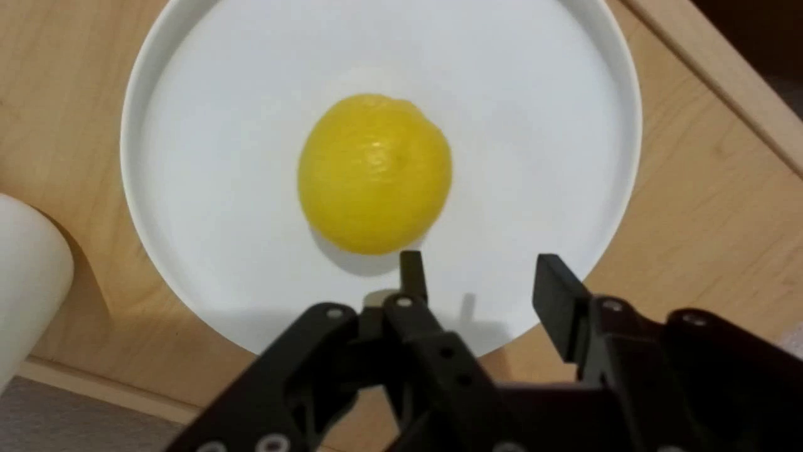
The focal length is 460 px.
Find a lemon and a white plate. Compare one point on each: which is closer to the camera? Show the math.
Lemon: pixel (374, 165), depth ≈ 18.2 cm
White plate: pixel (511, 68), depth ≈ 22.0 cm
Depths: 18.2 < 22.0
Answer: lemon
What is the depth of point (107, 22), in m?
0.199
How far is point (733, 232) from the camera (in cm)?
30.5
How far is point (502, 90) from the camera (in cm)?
22.6
